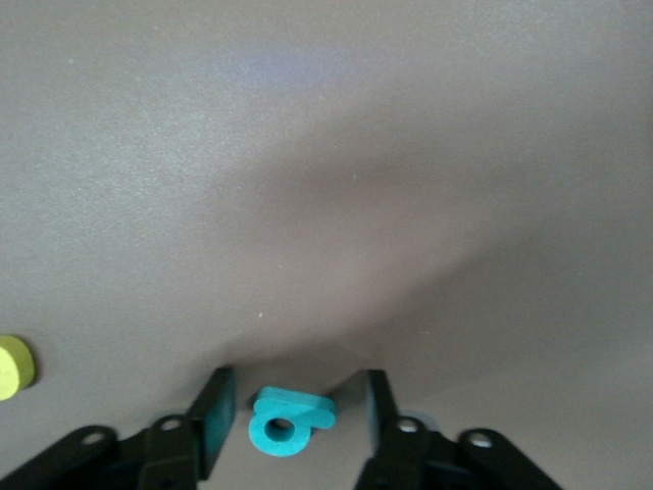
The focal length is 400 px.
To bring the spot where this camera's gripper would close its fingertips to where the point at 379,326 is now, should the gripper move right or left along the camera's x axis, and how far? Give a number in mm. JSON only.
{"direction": "right", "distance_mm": 30}

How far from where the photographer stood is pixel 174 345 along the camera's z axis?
152 millimetres

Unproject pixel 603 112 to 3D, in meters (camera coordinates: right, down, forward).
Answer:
(0.097, -0.047, 0.139)

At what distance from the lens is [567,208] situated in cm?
14.5

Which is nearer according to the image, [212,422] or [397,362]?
[212,422]

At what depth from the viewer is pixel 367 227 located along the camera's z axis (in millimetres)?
145

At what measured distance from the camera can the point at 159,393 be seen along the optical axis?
0.512ft

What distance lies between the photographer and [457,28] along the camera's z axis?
0.132 m

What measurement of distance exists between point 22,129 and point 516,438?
22.2 centimetres

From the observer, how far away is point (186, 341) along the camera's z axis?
152 mm

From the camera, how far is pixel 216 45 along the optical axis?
0.132 metres

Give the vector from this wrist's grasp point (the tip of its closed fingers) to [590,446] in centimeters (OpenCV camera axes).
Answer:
(12.1, 2.4, 0.1)

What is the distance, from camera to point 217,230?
0.144 metres

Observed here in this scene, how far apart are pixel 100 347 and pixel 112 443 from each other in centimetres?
5.6

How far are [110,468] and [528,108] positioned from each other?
0.170 metres

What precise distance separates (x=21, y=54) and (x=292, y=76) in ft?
0.297

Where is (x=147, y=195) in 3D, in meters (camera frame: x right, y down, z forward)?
(-0.065, -0.018, 0.141)

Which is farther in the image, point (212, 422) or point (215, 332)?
point (215, 332)

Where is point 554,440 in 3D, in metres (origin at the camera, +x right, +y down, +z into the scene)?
(0.094, 0.081, 0.164)

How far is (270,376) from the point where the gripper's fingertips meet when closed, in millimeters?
17

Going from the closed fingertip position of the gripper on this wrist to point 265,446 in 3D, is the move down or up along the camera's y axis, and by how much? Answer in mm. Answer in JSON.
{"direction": "down", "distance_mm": 18}

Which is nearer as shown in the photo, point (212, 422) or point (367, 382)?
point (212, 422)

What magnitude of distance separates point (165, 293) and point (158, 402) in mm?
46

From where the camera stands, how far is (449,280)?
0.490 feet

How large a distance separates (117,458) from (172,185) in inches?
3.42
